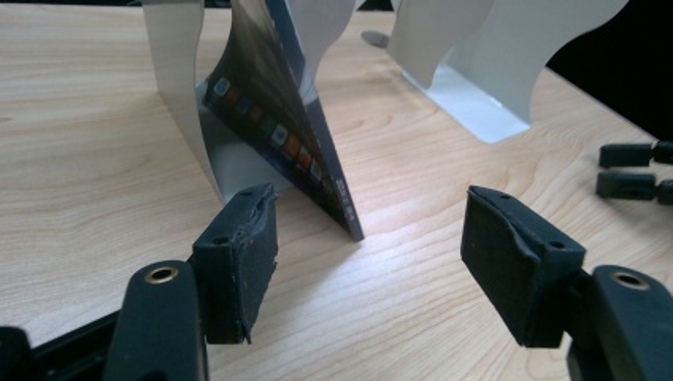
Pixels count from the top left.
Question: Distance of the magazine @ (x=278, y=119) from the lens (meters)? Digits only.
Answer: 0.252

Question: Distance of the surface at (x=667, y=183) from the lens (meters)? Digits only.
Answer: 0.282

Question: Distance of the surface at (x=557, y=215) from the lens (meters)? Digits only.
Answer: 0.286

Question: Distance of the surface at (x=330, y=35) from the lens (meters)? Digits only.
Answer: 0.228

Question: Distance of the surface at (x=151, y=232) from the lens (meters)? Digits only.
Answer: 0.195

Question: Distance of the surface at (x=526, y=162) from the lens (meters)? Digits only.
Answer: 0.329

